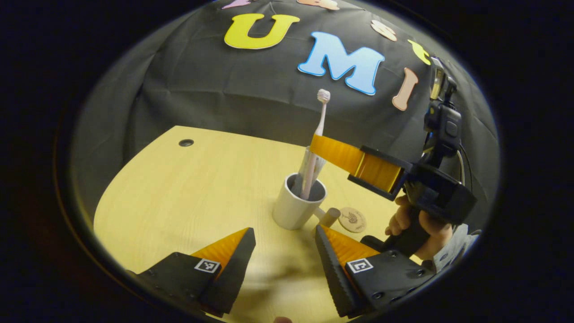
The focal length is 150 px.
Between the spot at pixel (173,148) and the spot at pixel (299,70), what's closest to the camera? the spot at pixel (173,148)
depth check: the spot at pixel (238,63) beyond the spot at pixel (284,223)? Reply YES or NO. YES
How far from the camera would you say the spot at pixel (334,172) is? ~534 mm
